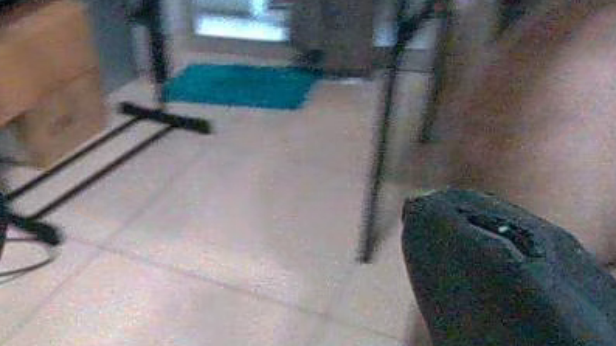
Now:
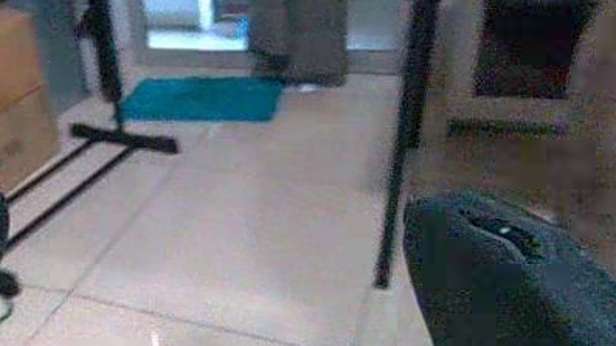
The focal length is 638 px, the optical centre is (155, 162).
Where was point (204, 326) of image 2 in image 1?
[209, 282]
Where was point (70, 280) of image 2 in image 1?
[105, 236]
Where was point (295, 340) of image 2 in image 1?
[283, 300]
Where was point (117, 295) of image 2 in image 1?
[141, 252]
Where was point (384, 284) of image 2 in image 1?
[366, 260]
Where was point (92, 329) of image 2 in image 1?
[117, 277]
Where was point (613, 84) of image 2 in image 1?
[487, 114]
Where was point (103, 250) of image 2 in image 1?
[134, 214]
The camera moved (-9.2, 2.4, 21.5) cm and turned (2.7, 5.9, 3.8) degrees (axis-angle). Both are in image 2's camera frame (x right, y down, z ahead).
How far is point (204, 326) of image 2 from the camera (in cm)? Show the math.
Match in image 1: (209, 282)
Lens distortion: small
With the camera's turn undone = (209, 282) rotated by (-2.7, -5.9, -3.8) degrees = (152, 311)
Parallax in x = 152 − 204 = -52 px
Pixels from centre = 152 − 155 = -3 px
Depth = (focal length × move right − pixels from centre × move ahead) / parallax = (638 × (-9.2) − (-3) × 21.5) / (-52) = (-5869.6 − (-64.5)) / (-52) = -5805.1 / (-52) = 111.6 cm
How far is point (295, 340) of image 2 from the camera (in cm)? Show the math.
Match in image 1: (283, 300)
Lens distortion: small
With the camera's turn undone = (283, 300) rotated by (-2.7, -5.9, -3.8) degrees = (227, 323)
Parallax in x = 227 − 295 = -68 px
Pixels from centre = 227 − 155 = 72 px
Depth = (focal length × move right − pixels from centre × move ahead) / parallax = (638 × (-9.2) − 72 × 21.5) / (-68) = (-5869.6 − 1548) / (-68) = -7417.6 / (-68) = 109.1 cm
